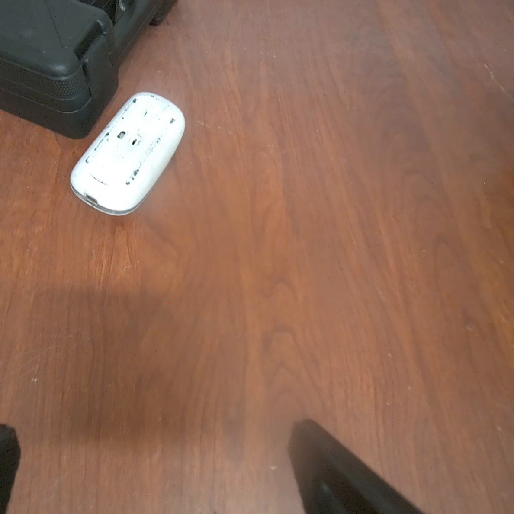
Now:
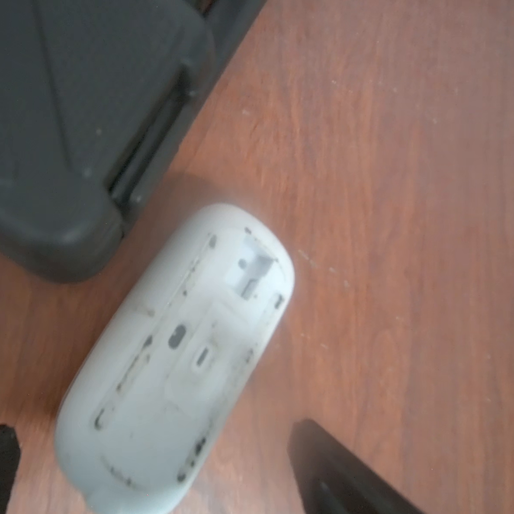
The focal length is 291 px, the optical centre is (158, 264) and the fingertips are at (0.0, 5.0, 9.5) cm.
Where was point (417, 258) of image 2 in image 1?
[276, 117]
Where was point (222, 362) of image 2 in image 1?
[144, 142]
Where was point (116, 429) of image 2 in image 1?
[95, 163]
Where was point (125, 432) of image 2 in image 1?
[99, 164]
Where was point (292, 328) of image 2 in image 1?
[198, 154]
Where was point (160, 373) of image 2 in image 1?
[114, 145]
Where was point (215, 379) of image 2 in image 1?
[141, 148]
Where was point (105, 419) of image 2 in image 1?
[90, 159]
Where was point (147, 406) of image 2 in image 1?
[108, 155]
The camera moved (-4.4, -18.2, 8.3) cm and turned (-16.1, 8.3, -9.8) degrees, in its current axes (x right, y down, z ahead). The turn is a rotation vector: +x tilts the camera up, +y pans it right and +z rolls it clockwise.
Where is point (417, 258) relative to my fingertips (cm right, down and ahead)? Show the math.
Match in image 1: (276, 117)
Lens distortion: small, but non-square pixels can throw off triangulation
Estimated depth ≈ 16.2 cm
Right of the camera = (x - centre x) × depth / focal length = (417 - 158) × 16.2 / 291 = 14.4 cm
Down from the camera = (y - centre y) × depth / focal length = (258 - 264) × 16.2 / 291 = -0.3 cm
From the fingertips = (right, down, depth) - fingertips = (14.4, -0.3, 16.2) - (0.0, 5.0, 9.5) = (14.4, -5.3, 6.7) cm
Between the fingers? no
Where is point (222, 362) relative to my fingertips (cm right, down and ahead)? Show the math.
Match in image 1: (144, 142)
Lens distortion: small
Corrected for the turn = (144, 142) rotated by (16.1, -8.3, 9.8) degrees = (128, 22)
Parallax in y = 22 - 362 = -340 px
Pixels from centre = 22 - 264 = -242 px
Depth = (focal length × move down - pixels from centre × move ahead) / parallax = (291 × (-18.2) - (-242) × 8.3) / (-340) = (-5296.2 - (-2008.6)) / (-340) = -3287.6 / (-340) = 9.7 cm
Right of the camera ≈ 2.1 cm
Down from the camera ≈ 3.1 cm
From the fingertips = (right, down, depth) - fingertips = (2.1, 3.1, 9.7) - (0.0, 5.0, 9.5) = (2.1, -1.9, 0.2) cm
Between the fingers? maybe
